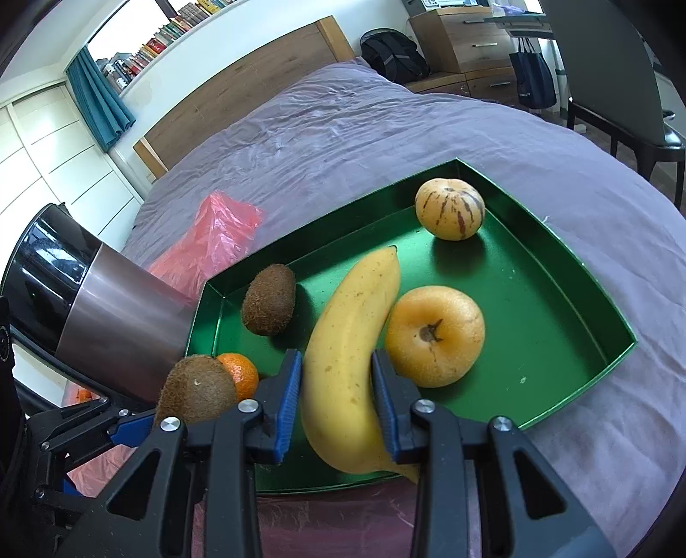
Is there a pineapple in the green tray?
No, there is not.
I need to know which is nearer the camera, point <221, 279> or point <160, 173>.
Going with point <221, 279>.
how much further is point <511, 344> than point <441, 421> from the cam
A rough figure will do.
Looks like 6 centimeters.
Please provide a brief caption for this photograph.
Robotic gripper at a fruit tray in a bedroom
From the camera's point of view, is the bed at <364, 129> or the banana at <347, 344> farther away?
That would be the bed.
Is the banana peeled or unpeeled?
The banana is unpeeled.
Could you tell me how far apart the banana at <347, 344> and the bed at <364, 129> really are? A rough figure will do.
About 49 centimeters apart.
